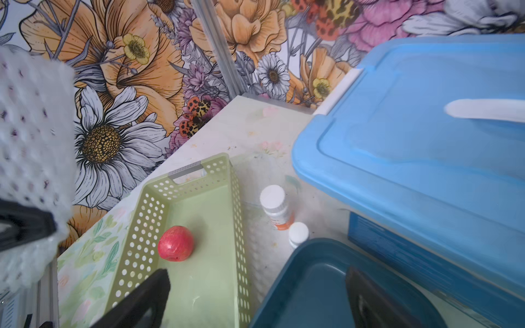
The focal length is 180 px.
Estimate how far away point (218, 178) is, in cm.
42.3
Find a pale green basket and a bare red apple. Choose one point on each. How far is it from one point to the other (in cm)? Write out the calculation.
Pale green basket: pixel (208, 299), depth ~ 30.5 cm
Bare red apple: pixel (175, 243), depth ~ 33.3 cm
Difference in the image plane ~ 10.3 cm
Depth difference = 33.3 - 30.5 = 2.8 cm
Total distance = sqrt(difference in the image plane**2 + depth difference**2) = sqrt(10.3**2 + 2.8**2) = 10.7 cm
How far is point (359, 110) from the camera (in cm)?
20.3
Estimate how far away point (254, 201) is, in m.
0.391
